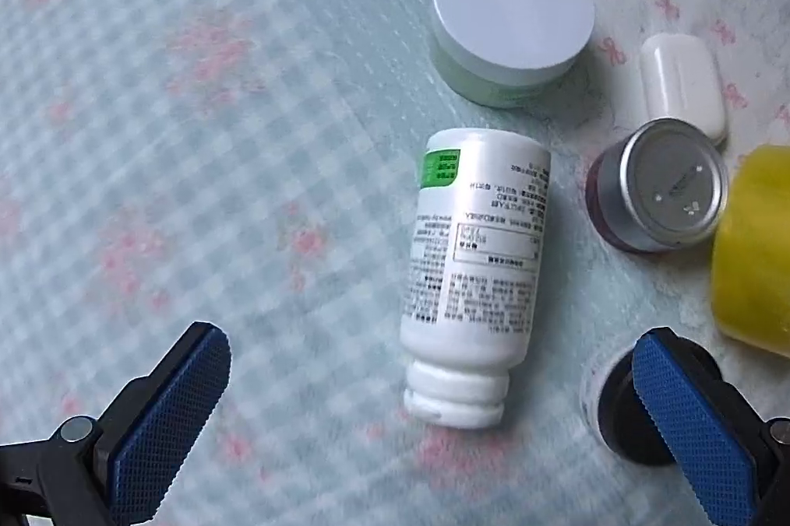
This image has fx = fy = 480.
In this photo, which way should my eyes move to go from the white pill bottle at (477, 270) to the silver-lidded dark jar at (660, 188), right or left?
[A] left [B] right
[B]
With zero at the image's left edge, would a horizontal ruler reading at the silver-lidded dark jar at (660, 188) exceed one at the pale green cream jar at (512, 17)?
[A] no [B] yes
[B]
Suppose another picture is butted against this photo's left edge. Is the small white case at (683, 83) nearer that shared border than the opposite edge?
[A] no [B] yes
[A]
